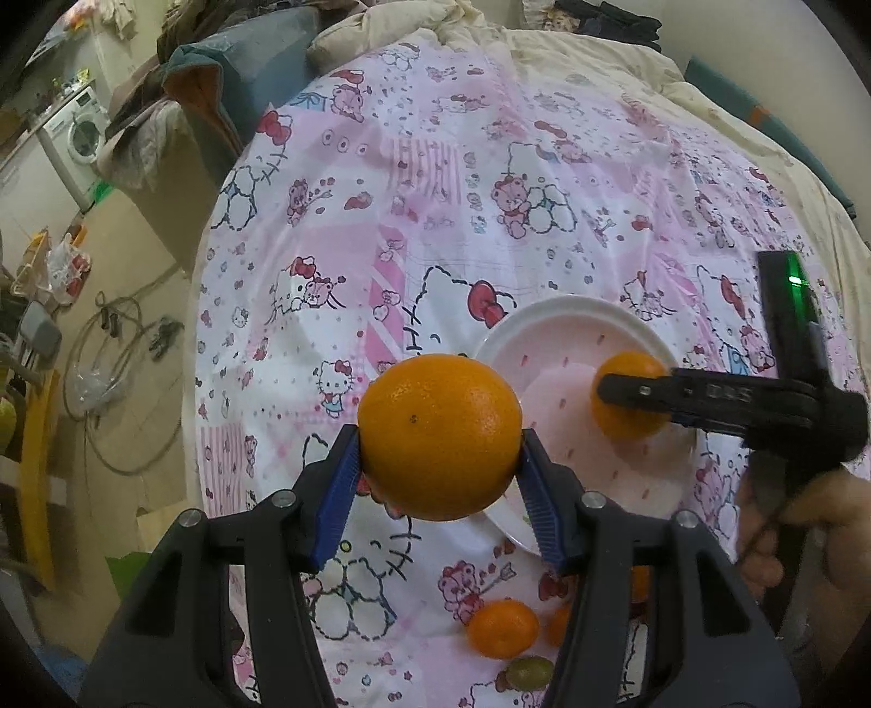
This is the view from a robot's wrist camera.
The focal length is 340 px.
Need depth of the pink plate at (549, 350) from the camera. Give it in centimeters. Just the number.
25.4
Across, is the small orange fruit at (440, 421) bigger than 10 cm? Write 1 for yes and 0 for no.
0
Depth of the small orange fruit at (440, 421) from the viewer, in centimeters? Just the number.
10.3
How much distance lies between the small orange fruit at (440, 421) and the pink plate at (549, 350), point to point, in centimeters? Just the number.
17.6
